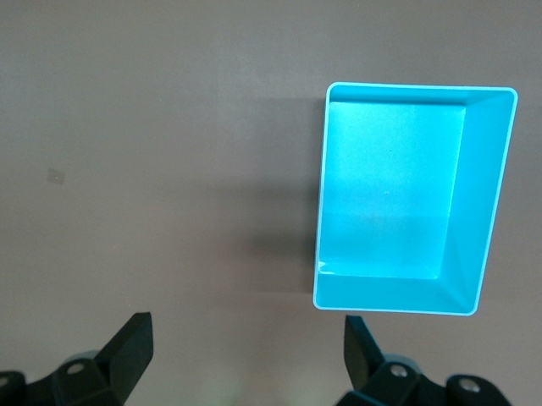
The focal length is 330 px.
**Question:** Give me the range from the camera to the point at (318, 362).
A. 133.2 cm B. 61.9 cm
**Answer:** B. 61.9 cm

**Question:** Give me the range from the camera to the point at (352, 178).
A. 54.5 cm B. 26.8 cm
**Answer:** A. 54.5 cm

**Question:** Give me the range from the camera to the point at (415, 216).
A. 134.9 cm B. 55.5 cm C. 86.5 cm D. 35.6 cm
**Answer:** B. 55.5 cm

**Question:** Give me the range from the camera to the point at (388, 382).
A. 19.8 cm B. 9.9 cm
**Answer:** B. 9.9 cm

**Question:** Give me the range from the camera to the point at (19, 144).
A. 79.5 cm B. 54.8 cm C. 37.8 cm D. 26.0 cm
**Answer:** B. 54.8 cm

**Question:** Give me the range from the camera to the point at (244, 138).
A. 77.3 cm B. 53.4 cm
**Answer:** B. 53.4 cm

